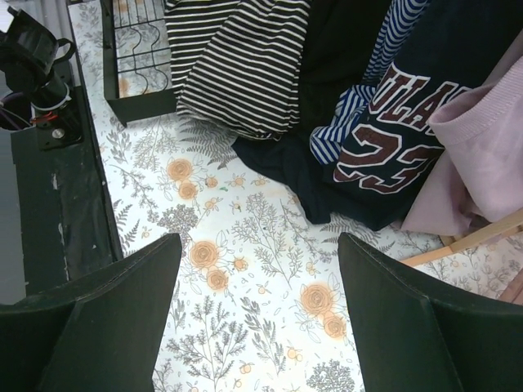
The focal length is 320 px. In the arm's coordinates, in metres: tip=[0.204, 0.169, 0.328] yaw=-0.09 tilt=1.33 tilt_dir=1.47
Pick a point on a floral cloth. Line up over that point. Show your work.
Floral cloth: pixel (258, 322)
Going straight down, the gripper lands at: (250, 316)
Gap right in the image ~ 0.011 m
Gap up in the image ~ -0.008 m
Image right, in the arm's axes = (cos(yaw), sin(yaw)) = (cos(-0.09), sin(-0.09)) = (0.996, -0.090)
Image up, in the arm's axes = (-sin(yaw), cos(yaw)) = (0.090, 0.996)
Move = gap right * image right + gap up * image up = 0.011 * (0.996, -0.090) + (-0.008) * (0.090, 0.996) = (0.010, -0.009) m
New position = tip + move = (0.204, 0.169) + (0.010, -0.009) = (0.214, 0.160) m
Distance to move = sqrt(0.010**2 + (-0.009)**2) = 0.013 m
Lined up already (within 0.02 m)? 0.013 < 0.02, so yes
